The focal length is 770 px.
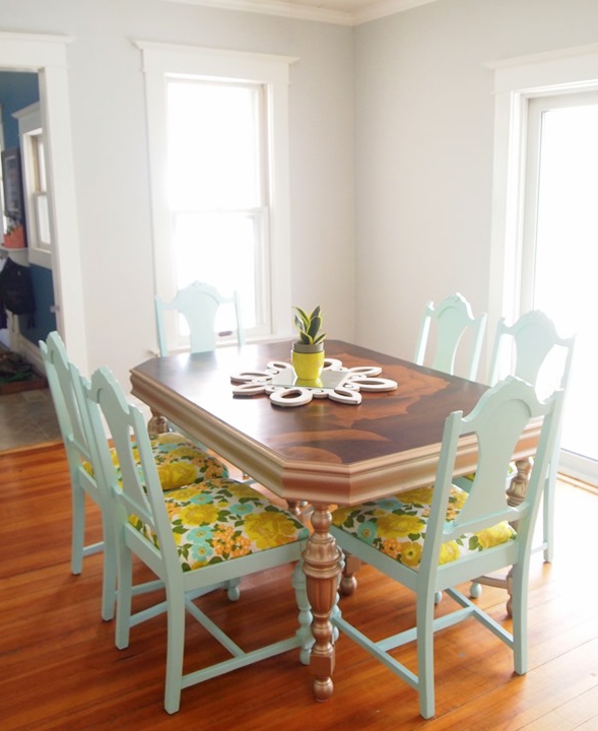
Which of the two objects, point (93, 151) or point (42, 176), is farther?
point (42, 176)

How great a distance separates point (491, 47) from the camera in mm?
4033

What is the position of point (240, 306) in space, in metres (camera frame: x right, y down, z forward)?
(-0.30, -0.30, 3.95)

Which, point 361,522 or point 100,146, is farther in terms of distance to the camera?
point 100,146

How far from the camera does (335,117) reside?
5015mm

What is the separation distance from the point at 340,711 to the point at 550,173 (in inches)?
115

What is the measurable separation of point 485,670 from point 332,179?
348 cm

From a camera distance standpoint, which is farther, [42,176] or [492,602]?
[42,176]

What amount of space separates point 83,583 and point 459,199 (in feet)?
9.35

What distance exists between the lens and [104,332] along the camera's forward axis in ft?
14.6

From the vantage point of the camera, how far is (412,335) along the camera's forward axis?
192 inches

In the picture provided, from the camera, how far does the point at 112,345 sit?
450 centimetres

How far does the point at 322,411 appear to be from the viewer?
256 centimetres

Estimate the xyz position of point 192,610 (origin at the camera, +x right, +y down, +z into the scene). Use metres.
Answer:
(-0.35, 0.81, 2.57)

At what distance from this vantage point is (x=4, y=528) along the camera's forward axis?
11.3 ft

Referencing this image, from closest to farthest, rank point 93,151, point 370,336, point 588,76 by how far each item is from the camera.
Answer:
point 588,76, point 93,151, point 370,336

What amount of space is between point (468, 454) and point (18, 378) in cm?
452

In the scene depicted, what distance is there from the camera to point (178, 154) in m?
4.61

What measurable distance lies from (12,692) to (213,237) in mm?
3073

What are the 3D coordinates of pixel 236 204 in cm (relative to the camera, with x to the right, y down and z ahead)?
(-39, -101, 487)

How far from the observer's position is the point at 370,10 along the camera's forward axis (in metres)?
4.74

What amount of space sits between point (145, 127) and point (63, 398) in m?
2.16

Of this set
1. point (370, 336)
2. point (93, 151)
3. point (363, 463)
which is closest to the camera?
point (363, 463)
